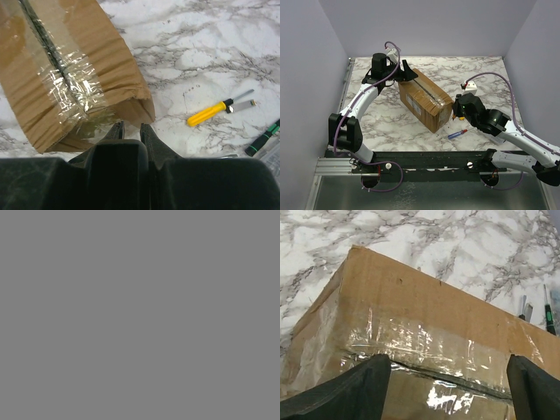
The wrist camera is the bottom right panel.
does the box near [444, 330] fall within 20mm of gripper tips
no
